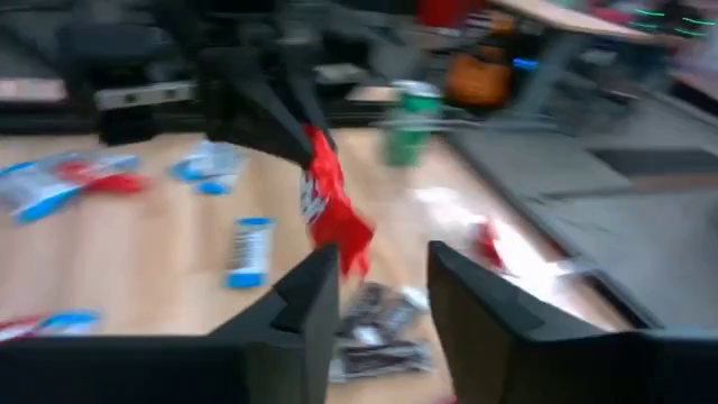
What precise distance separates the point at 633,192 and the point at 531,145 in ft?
2.45

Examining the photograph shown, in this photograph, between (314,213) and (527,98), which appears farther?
(527,98)

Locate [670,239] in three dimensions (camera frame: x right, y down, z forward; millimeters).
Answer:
(1799, 231, 2089)

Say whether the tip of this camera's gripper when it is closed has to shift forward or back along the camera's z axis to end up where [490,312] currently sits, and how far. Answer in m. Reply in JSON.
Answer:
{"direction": "back", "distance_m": 0.042}

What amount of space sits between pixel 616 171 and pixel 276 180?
9.895 feet

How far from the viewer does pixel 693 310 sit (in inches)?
65.70

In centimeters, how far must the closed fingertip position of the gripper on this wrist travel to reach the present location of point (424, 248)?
34.1

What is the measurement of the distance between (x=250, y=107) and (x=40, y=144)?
1.487ft

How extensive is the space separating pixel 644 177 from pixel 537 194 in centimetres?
110.5

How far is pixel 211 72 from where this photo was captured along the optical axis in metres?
0.19

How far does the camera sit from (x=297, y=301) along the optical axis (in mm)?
70

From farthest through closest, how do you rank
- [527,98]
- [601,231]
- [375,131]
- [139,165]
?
[527,98] → [601,231] → [375,131] → [139,165]

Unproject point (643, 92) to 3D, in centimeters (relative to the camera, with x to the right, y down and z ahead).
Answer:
(257.1, -96.5, 326.7)

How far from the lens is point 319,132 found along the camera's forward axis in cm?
19.3

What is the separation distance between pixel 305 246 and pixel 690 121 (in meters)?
5.14

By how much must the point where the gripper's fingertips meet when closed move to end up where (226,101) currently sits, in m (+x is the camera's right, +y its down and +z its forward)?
(-0.085, -0.074, 0.098)

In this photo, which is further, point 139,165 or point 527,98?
point 527,98

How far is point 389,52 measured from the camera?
3.71 metres

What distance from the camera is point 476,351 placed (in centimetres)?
7.4

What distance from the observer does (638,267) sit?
1.85 metres

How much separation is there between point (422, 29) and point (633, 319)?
4273mm

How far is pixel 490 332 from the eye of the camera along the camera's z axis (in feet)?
0.22

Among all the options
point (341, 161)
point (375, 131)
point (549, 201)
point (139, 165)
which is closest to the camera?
point (139, 165)

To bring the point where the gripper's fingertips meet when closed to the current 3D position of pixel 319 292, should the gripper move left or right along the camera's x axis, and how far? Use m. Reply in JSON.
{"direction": "left", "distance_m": 0.018}

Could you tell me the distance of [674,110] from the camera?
417.3 cm

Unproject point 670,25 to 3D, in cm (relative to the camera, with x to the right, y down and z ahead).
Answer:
(247.8, -138.4, 288.1)

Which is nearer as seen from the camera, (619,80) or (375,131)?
(375,131)
